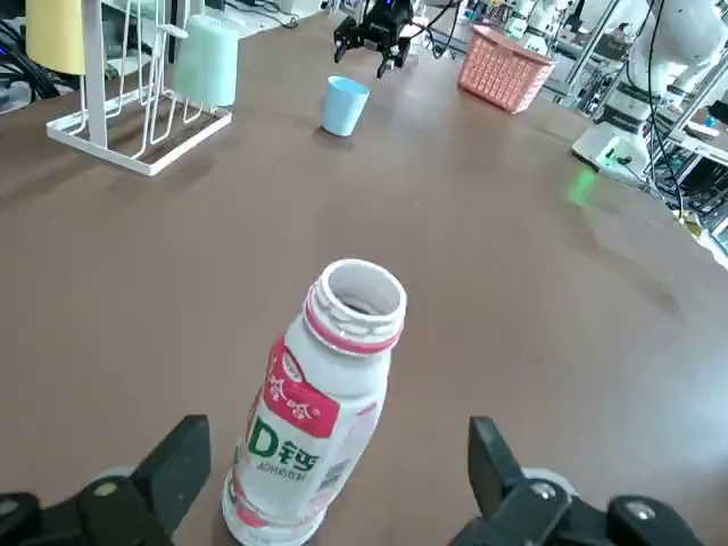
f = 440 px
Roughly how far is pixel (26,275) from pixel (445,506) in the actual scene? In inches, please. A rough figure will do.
Approx. 15 inches.

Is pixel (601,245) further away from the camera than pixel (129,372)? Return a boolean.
True

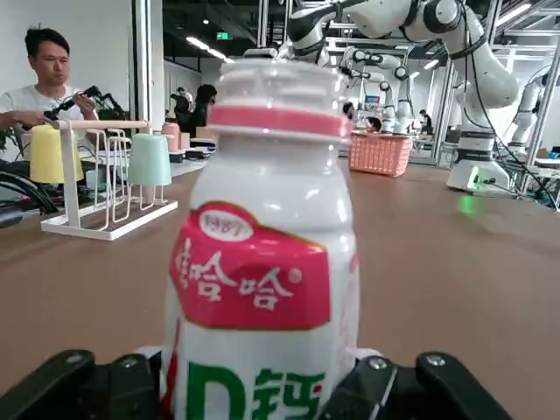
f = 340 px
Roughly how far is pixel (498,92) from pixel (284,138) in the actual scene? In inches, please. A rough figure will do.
Approx. 49 inches.

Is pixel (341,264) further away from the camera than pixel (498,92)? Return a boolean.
False

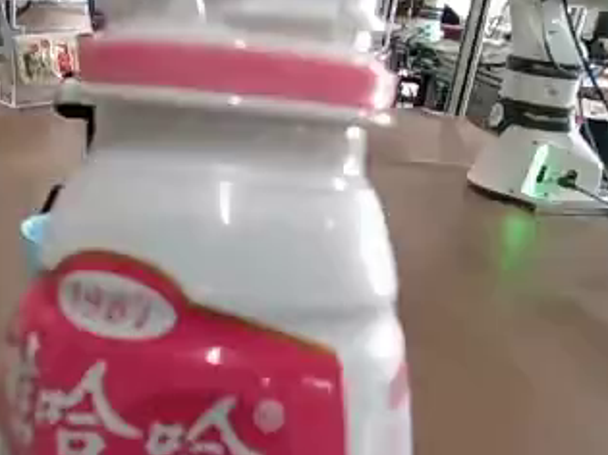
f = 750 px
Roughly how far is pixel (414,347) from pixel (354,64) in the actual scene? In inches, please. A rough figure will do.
Approx. 23 inches.

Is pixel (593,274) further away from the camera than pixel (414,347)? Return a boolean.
True

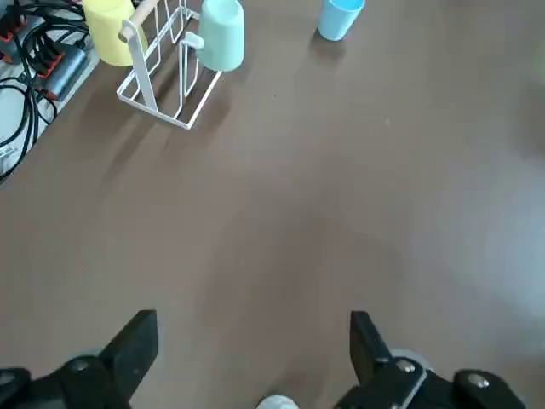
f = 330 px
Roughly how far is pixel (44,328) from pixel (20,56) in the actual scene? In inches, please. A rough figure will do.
Approx. 17 inches.

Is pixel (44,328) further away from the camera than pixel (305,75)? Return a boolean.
False

